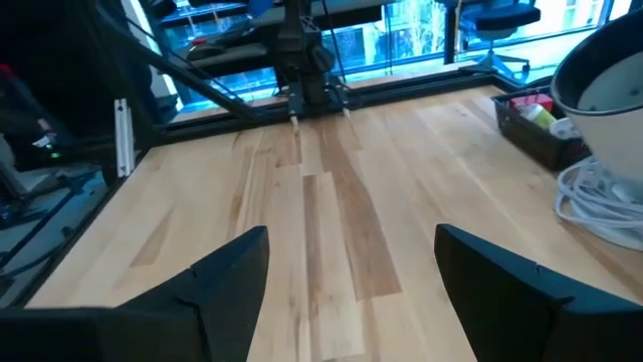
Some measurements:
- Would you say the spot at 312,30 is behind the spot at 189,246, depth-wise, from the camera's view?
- yes
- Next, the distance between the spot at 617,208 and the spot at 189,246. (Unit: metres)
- 0.447 m
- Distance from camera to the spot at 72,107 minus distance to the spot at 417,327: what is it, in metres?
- 0.392 m
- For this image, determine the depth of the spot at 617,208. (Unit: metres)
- 0.291 m
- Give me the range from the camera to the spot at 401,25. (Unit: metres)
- 3.211 m
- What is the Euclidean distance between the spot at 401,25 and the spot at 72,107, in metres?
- 3.168 m
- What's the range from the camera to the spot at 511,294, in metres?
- 0.069 m
